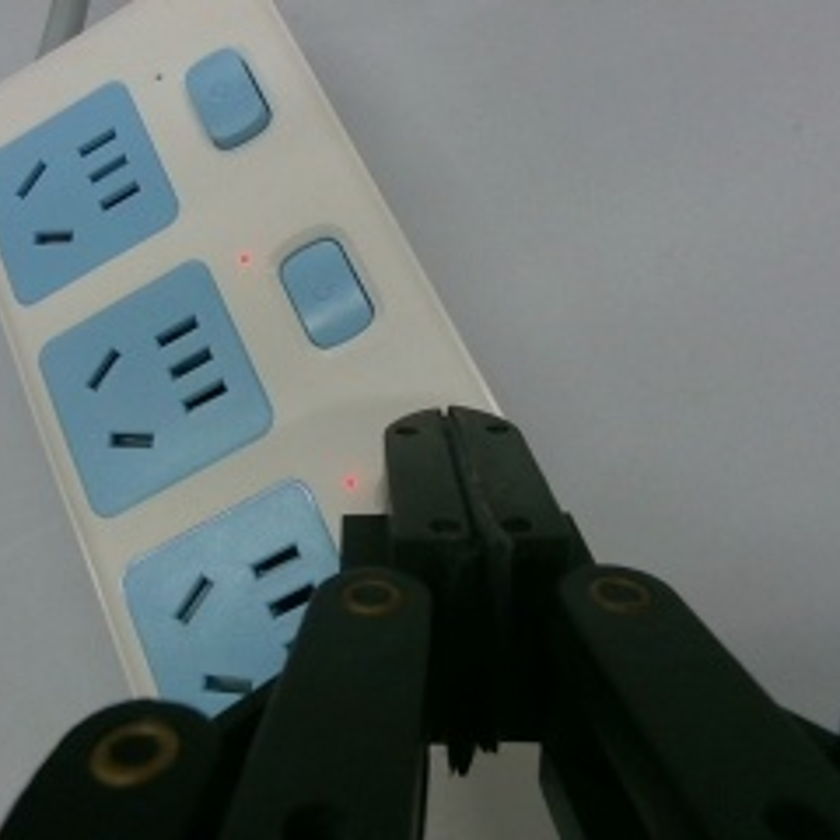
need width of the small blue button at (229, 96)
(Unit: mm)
11 mm.
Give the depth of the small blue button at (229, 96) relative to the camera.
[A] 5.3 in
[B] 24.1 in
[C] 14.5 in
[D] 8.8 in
A
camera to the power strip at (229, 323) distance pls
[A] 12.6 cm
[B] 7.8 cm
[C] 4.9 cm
A
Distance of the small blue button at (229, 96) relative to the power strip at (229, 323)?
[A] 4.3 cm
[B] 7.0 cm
A
